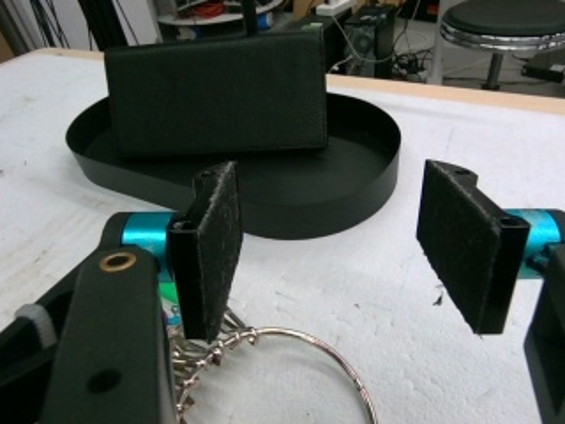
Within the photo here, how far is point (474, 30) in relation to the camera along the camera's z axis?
2.875 feet

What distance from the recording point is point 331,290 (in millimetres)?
217

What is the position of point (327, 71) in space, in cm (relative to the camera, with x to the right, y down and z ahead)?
(19.4, -60.0, 162.9)

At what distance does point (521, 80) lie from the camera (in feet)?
5.75

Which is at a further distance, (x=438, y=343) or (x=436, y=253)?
(x=438, y=343)

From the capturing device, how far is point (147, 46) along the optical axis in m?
0.32

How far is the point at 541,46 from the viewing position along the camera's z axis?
0.83 meters

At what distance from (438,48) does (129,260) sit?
1.85 metres

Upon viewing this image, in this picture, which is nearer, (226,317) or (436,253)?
(436,253)

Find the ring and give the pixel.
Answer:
[315,359]

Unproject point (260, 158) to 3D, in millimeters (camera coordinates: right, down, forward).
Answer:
(-18, -46, 328)

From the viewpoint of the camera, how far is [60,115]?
1.456ft

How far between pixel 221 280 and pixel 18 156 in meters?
0.38

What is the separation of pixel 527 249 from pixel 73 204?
31.7 centimetres

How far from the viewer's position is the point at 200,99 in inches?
12.56

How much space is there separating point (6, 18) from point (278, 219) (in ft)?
6.85

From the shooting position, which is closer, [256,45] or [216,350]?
[216,350]

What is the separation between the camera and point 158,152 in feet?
1.09
